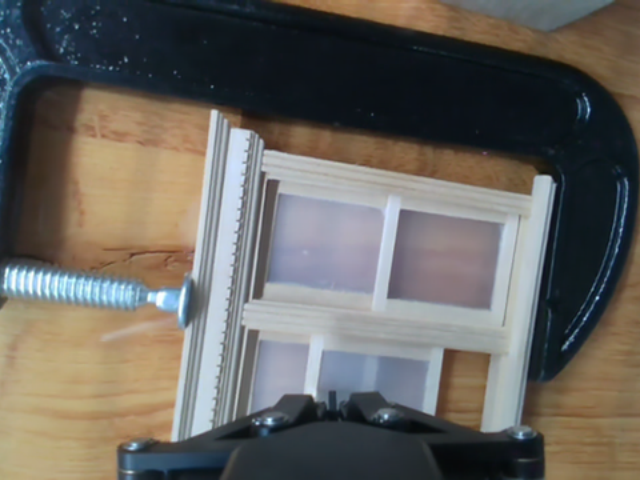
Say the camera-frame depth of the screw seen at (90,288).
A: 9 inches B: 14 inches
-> A
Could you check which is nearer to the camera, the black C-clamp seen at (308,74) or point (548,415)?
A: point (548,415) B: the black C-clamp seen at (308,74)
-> B
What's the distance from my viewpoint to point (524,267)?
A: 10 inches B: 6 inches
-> A
